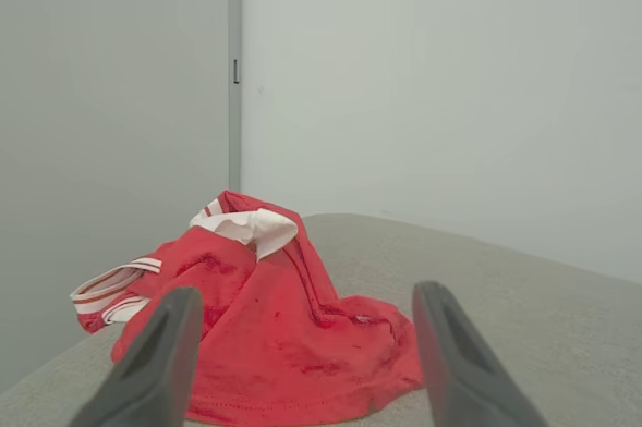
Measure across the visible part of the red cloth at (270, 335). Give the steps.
Physical size ~ 16.2 cm
Opposite edges: (183, 234), (344, 421)
Size in pixels = sqrt((344 - 183)**2 + (421 - 234)**2) = 247 px
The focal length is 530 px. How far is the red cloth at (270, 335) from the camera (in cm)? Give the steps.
Distance from the camera = focal length * physical size / size in pixels = 530 * 16.2 / 247 = 34.8 cm
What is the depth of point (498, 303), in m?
0.433
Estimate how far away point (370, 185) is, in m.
0.827
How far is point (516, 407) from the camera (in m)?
0.074
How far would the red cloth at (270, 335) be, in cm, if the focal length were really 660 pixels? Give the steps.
Distance from the camera = focal length * physical size / size in pixels = 660 * 16.2 / 247 = 43.3 cm
